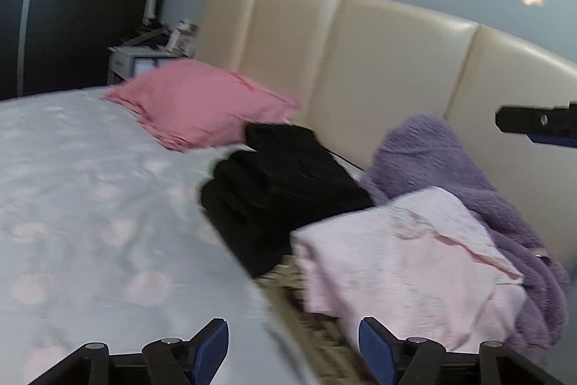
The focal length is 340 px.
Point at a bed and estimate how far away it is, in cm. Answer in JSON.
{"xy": [39, 211], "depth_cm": 48.3}
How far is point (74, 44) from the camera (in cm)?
141.6
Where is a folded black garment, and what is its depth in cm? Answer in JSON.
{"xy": [285, 193], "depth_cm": 43.9}
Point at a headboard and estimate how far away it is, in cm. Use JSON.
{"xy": [387, 63], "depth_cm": 80.6}
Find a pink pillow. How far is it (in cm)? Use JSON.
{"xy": [206, 104], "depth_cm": 85.9}
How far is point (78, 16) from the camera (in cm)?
134.6
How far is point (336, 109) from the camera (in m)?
0.962
